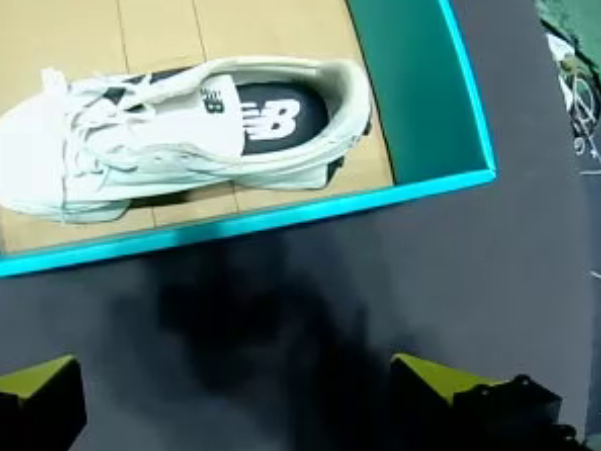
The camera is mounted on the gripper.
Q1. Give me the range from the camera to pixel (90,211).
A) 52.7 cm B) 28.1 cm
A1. B)

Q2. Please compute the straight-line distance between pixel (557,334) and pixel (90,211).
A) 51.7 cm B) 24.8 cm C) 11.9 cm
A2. A)

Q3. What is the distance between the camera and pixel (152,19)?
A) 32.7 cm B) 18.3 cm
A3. A)

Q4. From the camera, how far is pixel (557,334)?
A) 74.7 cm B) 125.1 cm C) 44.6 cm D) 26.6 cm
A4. C)

